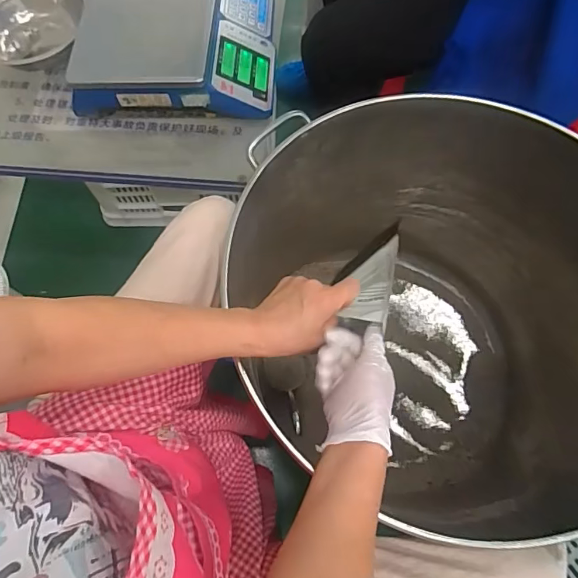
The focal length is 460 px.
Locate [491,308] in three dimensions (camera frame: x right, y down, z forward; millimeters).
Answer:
(418, 40, 993)

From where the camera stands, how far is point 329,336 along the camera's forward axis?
0.483m

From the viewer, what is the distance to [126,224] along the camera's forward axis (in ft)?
3.624

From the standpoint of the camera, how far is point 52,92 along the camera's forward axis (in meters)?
0.813

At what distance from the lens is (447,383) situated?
0.991 meters

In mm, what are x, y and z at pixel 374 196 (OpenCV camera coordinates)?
(152, -167, 845)

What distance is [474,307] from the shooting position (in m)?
1.023

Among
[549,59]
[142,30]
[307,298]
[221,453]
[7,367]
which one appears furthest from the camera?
[142,30]

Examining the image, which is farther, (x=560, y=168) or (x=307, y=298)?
(x=560, y=168)

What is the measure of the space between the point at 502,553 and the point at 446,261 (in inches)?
24.72

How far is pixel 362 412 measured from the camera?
44.1 cm

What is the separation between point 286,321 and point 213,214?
0.653ft

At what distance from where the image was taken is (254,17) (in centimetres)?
79.7

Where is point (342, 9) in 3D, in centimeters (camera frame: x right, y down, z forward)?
(8.1, -43.3, 71.5)

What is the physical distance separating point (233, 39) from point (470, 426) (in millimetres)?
846

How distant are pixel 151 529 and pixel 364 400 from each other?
244 mm

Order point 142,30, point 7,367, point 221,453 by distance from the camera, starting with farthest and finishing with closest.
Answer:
1. point 142,30
2. point 221,453
3. point 7,367

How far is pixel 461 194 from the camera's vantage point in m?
0.760

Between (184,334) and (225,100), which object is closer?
(184,334)

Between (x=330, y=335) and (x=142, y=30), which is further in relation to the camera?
(x=142, y=30)

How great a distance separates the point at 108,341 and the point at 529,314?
0.828 meters

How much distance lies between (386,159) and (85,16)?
22.90 inches

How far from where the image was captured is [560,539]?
0.429m
